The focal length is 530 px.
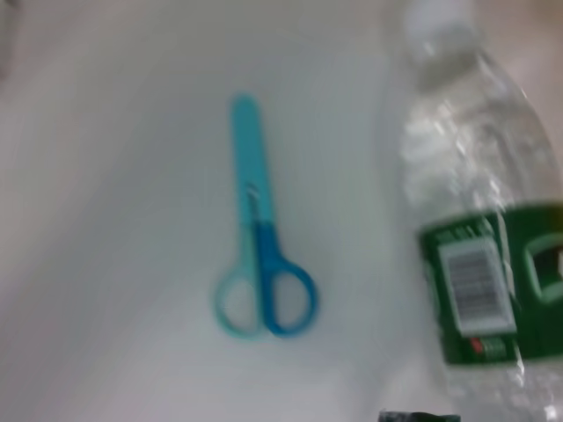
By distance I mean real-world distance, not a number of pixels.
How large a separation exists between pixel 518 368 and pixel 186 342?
153mm

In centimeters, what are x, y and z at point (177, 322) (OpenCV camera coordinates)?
(-5.6, 5.6, 27.0)

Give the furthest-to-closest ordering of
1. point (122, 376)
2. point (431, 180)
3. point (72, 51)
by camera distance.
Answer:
point (72, 51) → point (122, 376) → point (431, 180)

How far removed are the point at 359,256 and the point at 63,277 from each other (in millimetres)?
157

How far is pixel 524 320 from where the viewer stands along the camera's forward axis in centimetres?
18.9

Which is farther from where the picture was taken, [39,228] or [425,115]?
[39,228]

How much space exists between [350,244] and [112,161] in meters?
0.137

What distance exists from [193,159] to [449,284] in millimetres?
147

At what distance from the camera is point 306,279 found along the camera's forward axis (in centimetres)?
25.9

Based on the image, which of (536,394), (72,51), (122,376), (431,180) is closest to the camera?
(536,394)

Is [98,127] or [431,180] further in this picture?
[98,127]

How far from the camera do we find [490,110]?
0.215 meters

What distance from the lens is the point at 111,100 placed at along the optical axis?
0.297 metres

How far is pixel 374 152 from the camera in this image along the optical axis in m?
0.264

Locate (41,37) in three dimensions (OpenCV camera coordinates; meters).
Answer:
(-0.142, -0.101, 0.311)

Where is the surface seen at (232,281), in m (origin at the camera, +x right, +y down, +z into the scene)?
(-0.028, 0.035, 0.268)

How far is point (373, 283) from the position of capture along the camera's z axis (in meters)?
0.255

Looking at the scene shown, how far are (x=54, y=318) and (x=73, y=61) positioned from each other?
0.471ft

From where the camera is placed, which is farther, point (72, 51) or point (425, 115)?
point (72, 51)

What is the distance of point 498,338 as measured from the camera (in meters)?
0.192

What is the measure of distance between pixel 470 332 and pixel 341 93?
0.134 metres

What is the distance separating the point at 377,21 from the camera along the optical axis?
0.897 feet

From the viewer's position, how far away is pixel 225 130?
28.1cm
